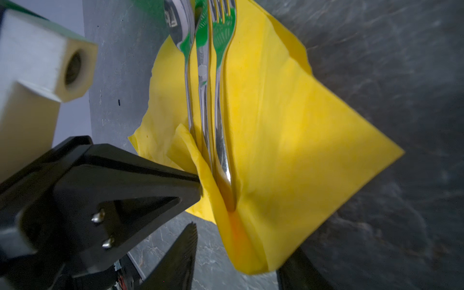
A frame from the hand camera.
Prompt: Is it more than 2 in in a straight line from the gripper's fingertips to the spoon @ (179, 32)?
1) No
2) Yes
Response: 2

Prompt: If the goal is to widen the gap to the fork @ (224, 30), should the gripper travel up or down in the image?
1) up
2) down
Response: 2

